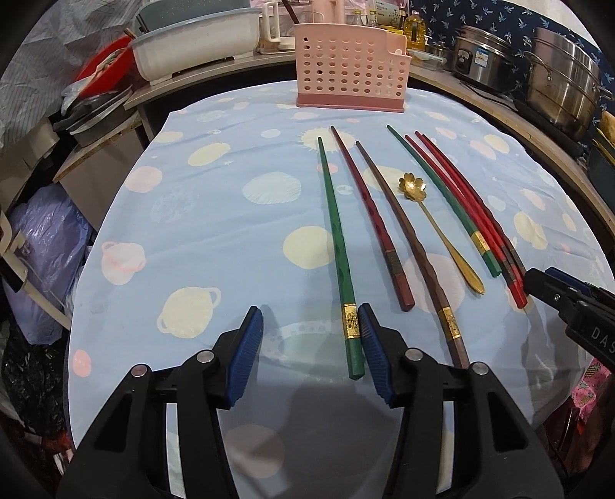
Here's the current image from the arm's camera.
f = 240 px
<question>Looking at this photo, what's the depth of the point at (425, 205)?</question>
<answer>180 mm</answer>
<question>Looking at this photo, what's the depth of the point at (483, 263)?</question>
<answer>142 mm</answer>
<question>Looking at this photo, what's the depth of the point at (464, 175)?</question>
<answer>211 mm</answer>
<question>Looking at this photo, what's the depth of the point at (163, 329)?</question>
<answer>118 mm</answer>
<question>Looking at this photo, what's the depth of the point at (157, 219)?</question>
<answer>175 mm</answer>
<question>Looking at this photo, what's the depth of the point at (284, 367)?</question>
<answer>108 mm</answer>
